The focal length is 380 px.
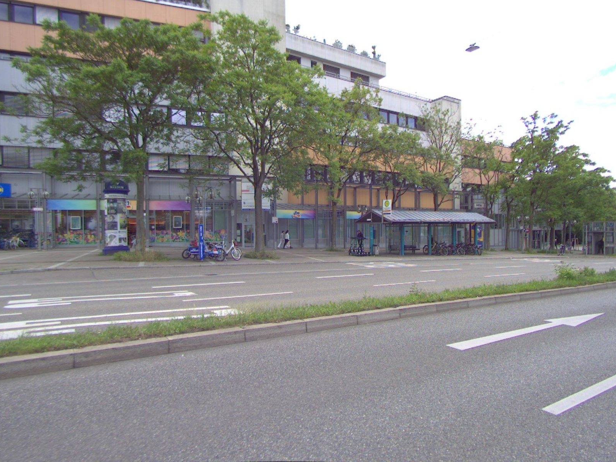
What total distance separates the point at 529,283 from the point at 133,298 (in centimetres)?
962

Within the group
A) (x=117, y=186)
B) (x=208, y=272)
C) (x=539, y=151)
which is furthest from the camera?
(x=539, y=151)

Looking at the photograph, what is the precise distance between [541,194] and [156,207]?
40204mm

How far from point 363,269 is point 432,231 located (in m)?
25.4

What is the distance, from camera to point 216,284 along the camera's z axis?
11085 mm

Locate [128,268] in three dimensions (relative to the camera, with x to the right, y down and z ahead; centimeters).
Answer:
(-738, 149, 1514)

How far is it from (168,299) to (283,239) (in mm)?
24976

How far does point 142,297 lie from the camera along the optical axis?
8.59 metres

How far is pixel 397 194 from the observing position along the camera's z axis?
43.8 metres

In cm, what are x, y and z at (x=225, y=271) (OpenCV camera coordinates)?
(-339, 160, 1538)

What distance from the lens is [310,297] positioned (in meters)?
8.78

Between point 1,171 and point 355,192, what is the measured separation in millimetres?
30590

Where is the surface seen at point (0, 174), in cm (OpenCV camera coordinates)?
(-2233, -397, 2638)

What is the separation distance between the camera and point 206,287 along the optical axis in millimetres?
10372

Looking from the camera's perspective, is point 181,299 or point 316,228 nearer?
point 181,299

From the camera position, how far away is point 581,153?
40.6 m

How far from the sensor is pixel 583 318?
22.9ft

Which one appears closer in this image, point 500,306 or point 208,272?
point 500,306

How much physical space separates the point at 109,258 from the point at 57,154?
5.52m

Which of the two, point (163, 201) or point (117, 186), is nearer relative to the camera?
point (117, 186)

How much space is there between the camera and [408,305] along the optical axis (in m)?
6.97

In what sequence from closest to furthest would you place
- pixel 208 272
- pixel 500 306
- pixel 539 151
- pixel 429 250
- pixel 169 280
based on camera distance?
1. pixel 500 306
2. pixel 169 280
3. pixel 208 272
4. pixel 429 250
5. pixel 539 151

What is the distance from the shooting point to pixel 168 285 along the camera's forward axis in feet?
35.0
